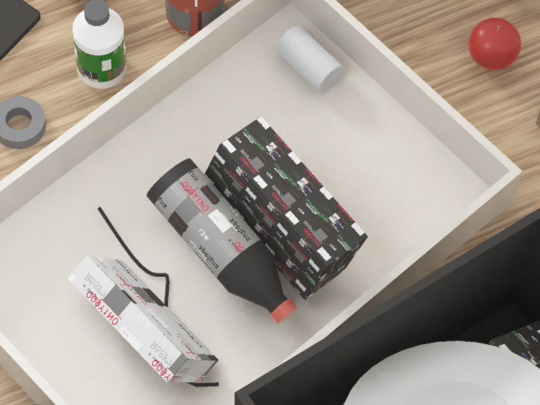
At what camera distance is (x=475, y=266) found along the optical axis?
2.238m

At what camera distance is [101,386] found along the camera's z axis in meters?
2.366

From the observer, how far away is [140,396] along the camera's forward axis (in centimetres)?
236.2

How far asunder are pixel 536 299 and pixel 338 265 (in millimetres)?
231

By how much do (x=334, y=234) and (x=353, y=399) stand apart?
22.0 centimetres

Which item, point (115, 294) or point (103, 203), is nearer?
point (115, 294)

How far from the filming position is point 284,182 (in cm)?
234.2

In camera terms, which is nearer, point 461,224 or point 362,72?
point 461,224

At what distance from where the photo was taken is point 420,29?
2607 mm

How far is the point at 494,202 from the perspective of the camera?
243.7cm

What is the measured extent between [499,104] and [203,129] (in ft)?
1.214

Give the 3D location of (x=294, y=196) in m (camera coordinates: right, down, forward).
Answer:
(0.028, -0.007, 2.337)

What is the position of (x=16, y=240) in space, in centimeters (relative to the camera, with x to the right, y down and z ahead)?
(-30.3, 4.6, 245.0)

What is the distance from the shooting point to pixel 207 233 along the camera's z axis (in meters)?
2.332

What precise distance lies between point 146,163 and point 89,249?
0.135 metres

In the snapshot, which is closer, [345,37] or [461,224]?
[461,224]

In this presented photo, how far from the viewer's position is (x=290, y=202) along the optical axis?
2332 millimetres
